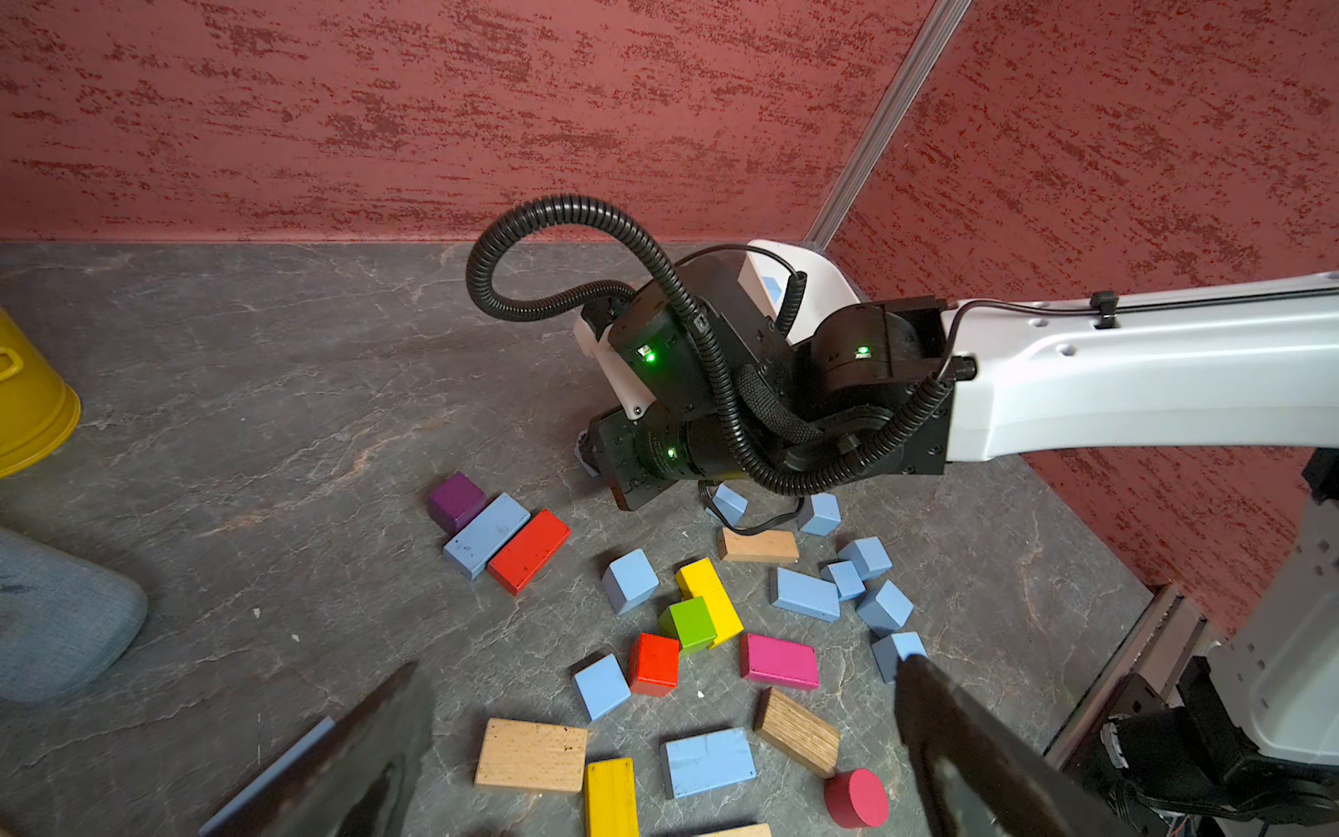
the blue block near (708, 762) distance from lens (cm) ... 31.1
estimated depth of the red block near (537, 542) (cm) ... 36.5
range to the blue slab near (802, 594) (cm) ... 41.3
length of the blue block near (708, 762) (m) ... 0.060
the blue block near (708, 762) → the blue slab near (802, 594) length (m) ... 0.153
